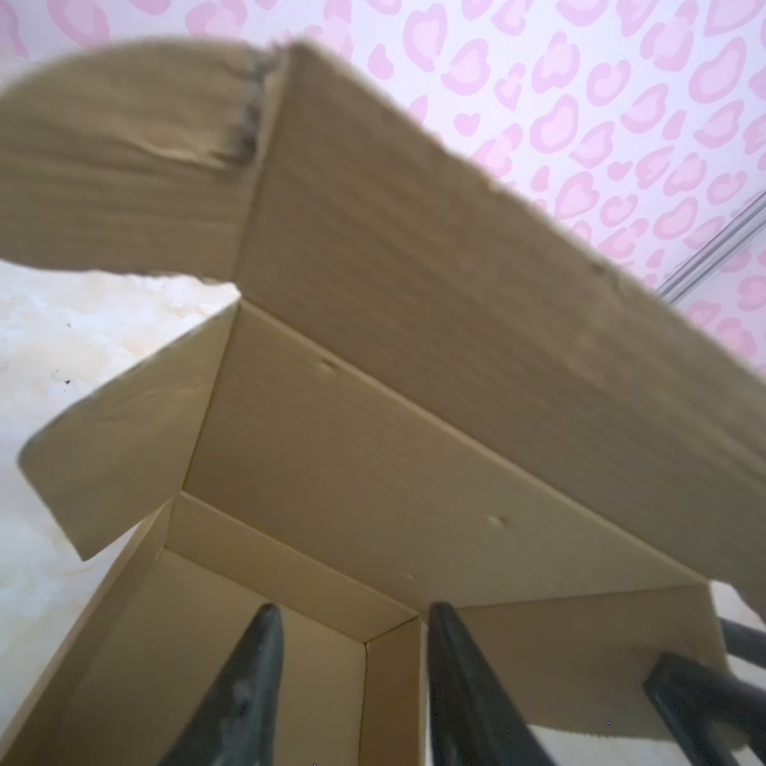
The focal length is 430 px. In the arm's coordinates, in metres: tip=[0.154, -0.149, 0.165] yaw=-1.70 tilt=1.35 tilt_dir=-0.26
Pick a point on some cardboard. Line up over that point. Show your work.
Cardboard: pixel (447, 421)
Going straight down, the gripper lands at: (167, 758)
Error right in the picture ≈ 0.000 m
Error up in the picture ≈ 0.027 m
Picture right, in the arm's axes = (cos(yaw), sin(yaw)) = (cos(-1.70), sin(-1.70)) = (-0.129, -0.992)
Picture up, in the arm's axes = (-sin(yaw), cos(yaw)) = (0.992, -0.129)
Move = error right × picture right + error up × picture up = 0.000 × (-0.129, -0.992) + 0.027 × (0.992, -0.129) = (0.027, -0.003) m
Goal = tip + move = (0.154, -0.149) + (0.027, -0.003) = (0.181, -0.152) m
Length of the move = √(0.027² + (-0.003)²) = 0.027 m
Lined up to begin with (within 0.02 m)? 0.027 ≥ 0.02, so no
